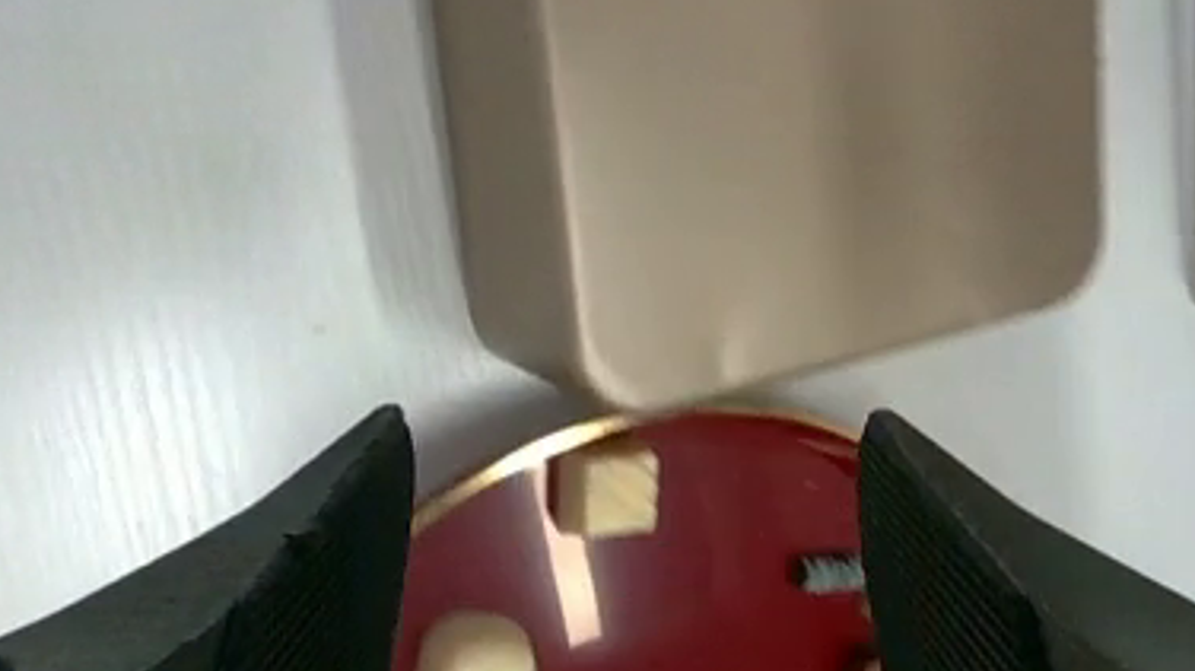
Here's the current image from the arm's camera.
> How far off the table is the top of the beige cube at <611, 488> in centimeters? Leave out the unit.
1.8
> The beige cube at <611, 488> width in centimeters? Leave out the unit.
3.2
